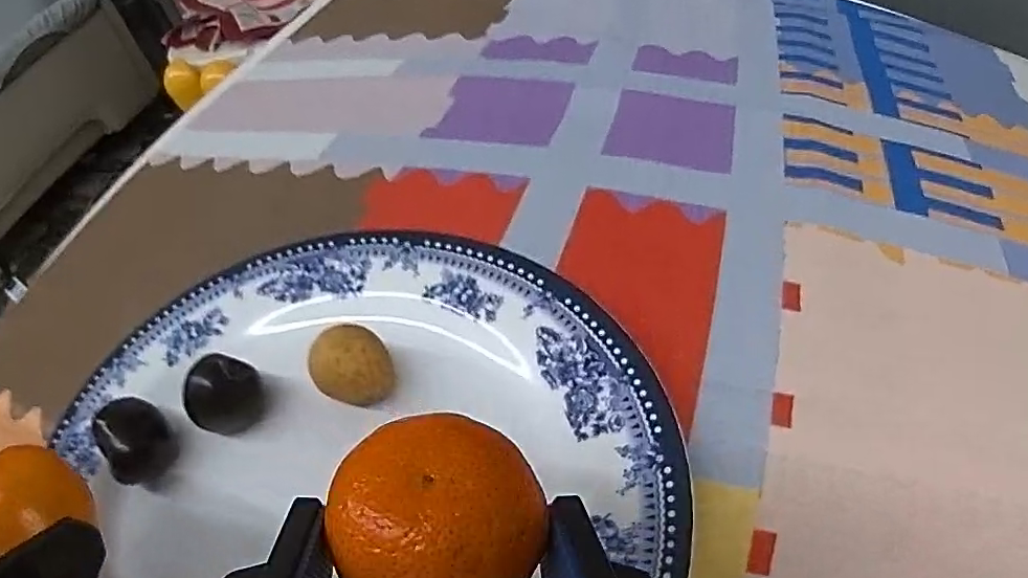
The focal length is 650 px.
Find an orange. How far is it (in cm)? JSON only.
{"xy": [434, 506], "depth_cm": 10.3}
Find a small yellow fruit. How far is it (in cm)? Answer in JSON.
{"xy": [184, 90], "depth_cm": 106.1}
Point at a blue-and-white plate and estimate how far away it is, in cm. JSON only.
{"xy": [487, 335], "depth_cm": 21.5}
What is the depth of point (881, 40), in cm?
32.3
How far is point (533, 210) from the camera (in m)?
0.26
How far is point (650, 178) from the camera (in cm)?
26.4
